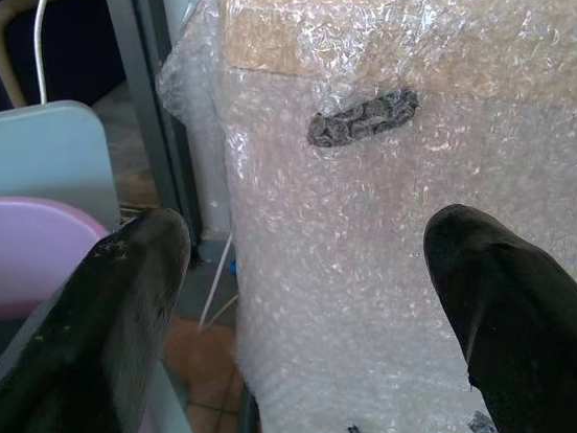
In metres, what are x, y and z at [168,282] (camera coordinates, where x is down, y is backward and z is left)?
(0.014, -0.091, 0.026)

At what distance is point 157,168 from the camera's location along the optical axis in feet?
3.03

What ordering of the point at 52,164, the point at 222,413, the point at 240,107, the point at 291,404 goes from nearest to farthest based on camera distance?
the point at 240,107
the point at 291,404
the point at 52,164
the point at 222,413

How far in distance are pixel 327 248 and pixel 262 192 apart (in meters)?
0.05

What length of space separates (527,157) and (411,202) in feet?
0.19

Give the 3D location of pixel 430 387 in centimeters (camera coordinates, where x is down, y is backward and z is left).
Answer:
(11.3, -28.2, -9.3)

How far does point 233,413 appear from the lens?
0.87 meters

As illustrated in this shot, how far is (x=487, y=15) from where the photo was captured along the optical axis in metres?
0.17

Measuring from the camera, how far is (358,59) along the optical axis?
193mm

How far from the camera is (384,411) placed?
30.7cm

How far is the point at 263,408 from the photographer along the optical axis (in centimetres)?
39.9

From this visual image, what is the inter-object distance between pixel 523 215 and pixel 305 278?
13.3 cm

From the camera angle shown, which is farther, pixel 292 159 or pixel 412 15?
pixel 292 159

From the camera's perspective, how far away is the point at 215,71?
0.23 meters

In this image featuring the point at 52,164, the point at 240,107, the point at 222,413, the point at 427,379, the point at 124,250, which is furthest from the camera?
the point at 222,413

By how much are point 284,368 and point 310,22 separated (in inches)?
10.48

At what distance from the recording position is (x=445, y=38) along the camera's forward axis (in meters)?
0.18

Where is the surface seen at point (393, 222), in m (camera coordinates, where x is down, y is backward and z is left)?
(0.003, -0.232, -0.057)

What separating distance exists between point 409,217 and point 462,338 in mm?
148

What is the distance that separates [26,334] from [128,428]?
0.02 metres

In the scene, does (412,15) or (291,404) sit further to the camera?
(291,404)

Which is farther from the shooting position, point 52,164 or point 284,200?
point 52,164

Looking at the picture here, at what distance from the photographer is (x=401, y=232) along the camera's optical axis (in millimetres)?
234
